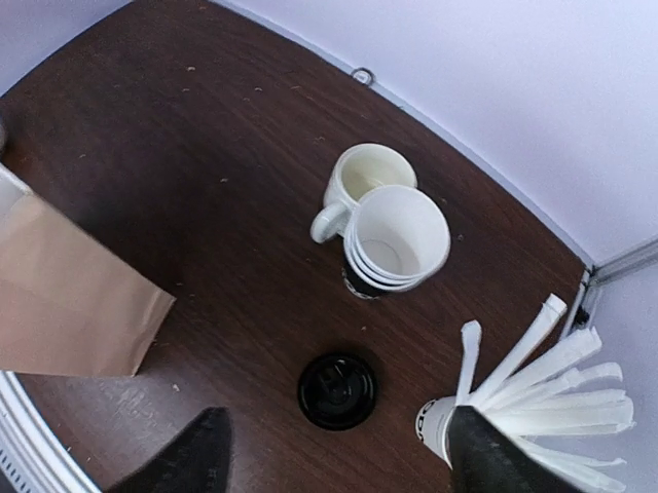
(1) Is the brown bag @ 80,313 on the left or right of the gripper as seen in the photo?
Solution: Going by the photo, left.
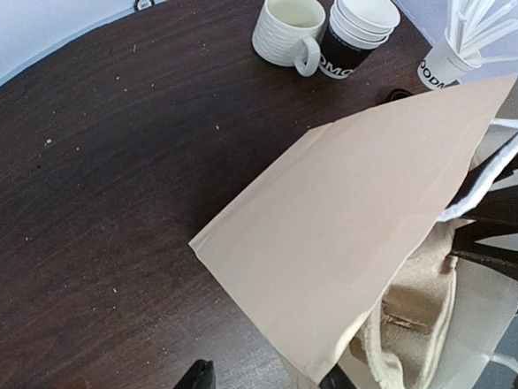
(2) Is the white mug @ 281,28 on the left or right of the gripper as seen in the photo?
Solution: Going by the photo, right.
